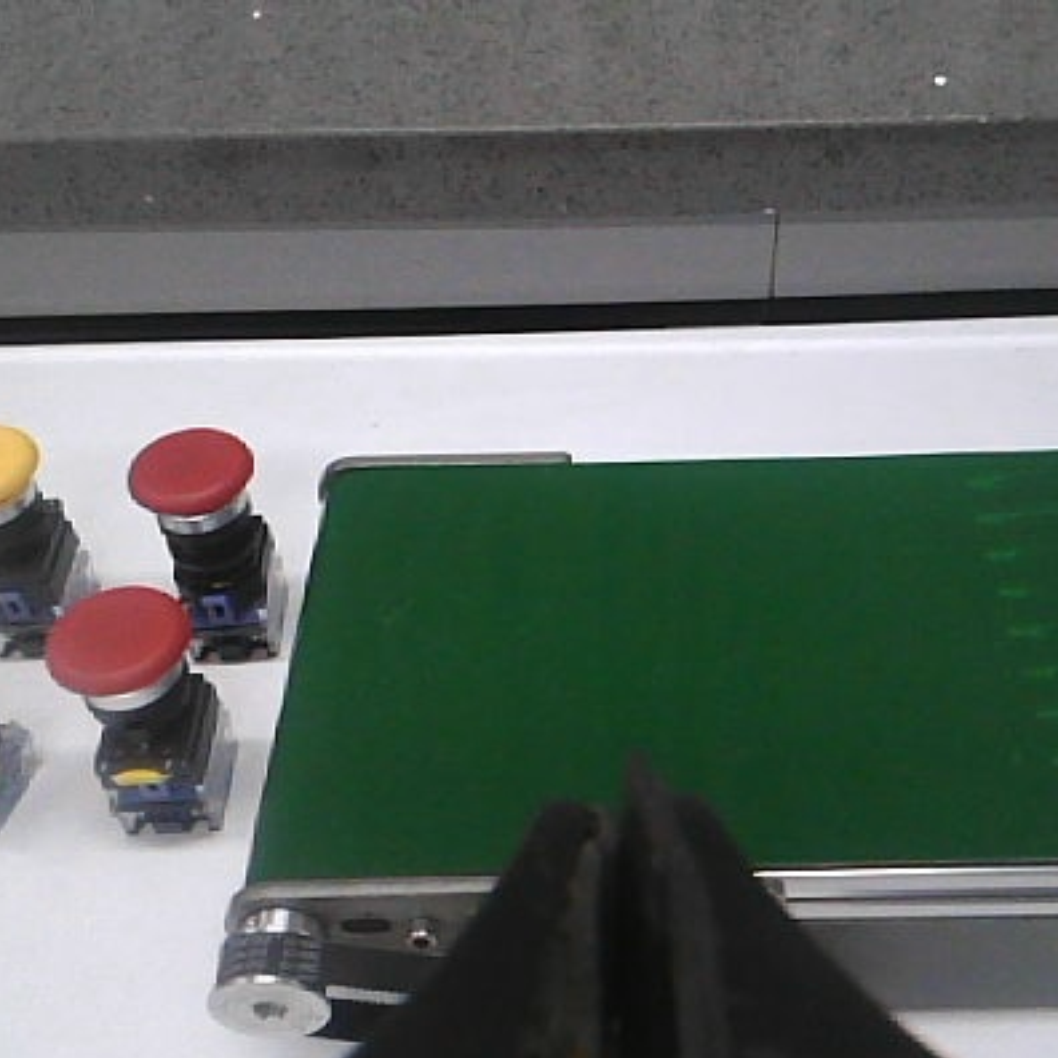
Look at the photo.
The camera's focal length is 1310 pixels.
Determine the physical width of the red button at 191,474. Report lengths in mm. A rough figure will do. 38 mm.
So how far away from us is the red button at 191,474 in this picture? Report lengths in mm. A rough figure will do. 409 mm.
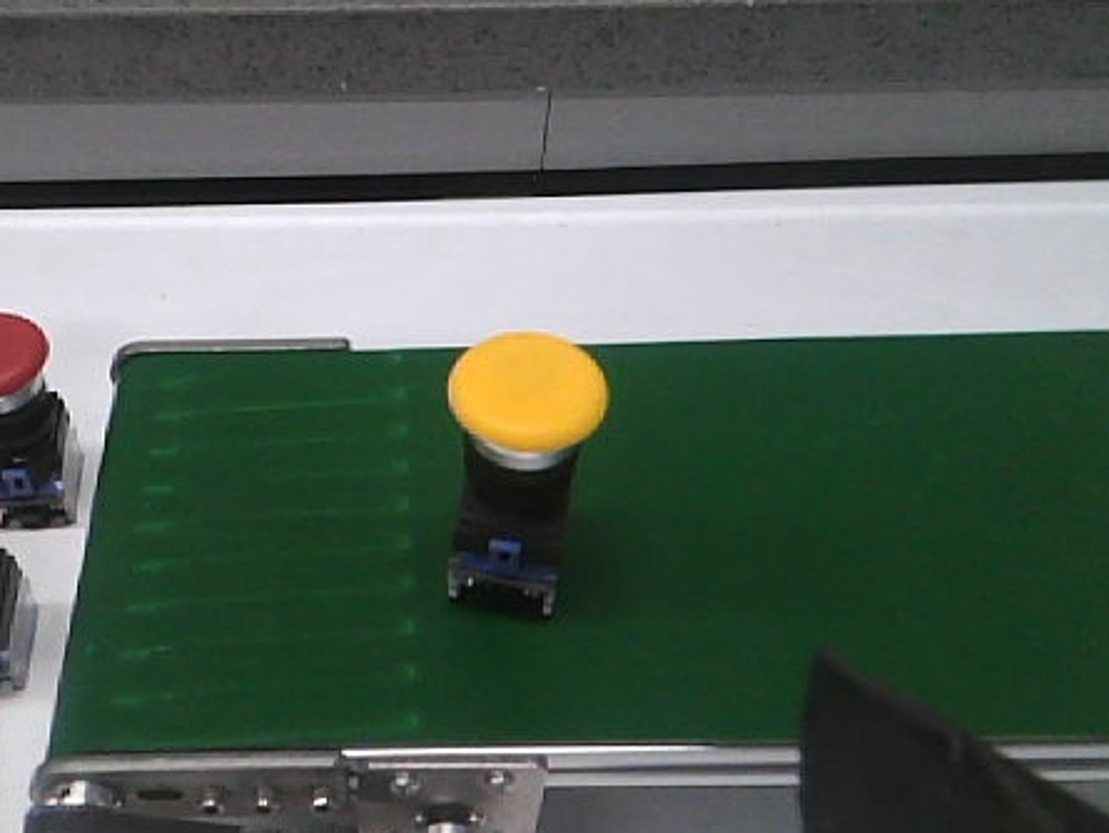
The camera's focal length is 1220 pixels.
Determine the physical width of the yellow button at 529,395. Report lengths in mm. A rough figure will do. 38 mm.
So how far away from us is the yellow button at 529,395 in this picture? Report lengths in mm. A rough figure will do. 295 mm.
